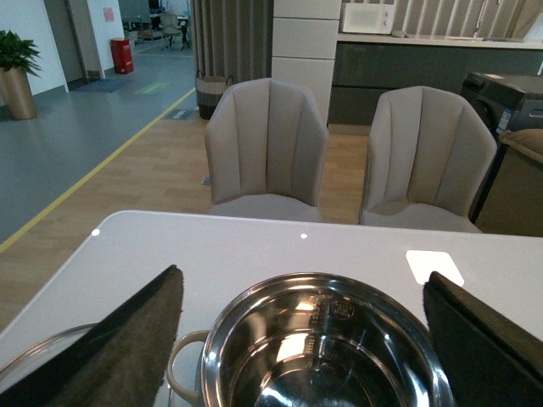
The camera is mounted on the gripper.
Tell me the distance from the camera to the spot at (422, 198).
Looks like 1.391 m.
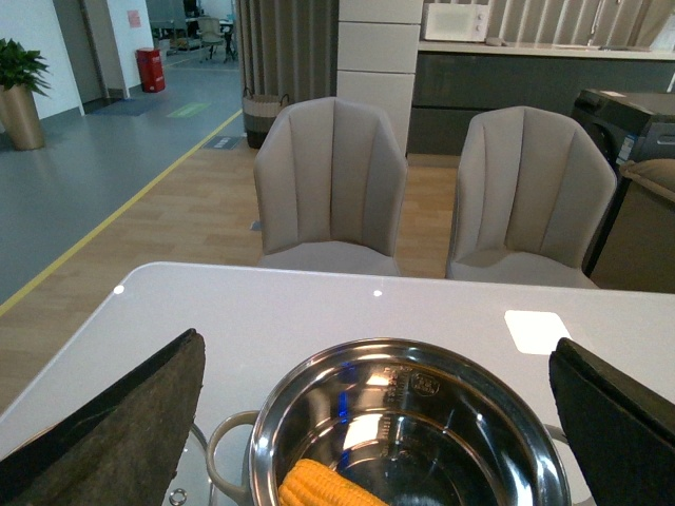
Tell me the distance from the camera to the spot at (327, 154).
Looks like 1.353 m.
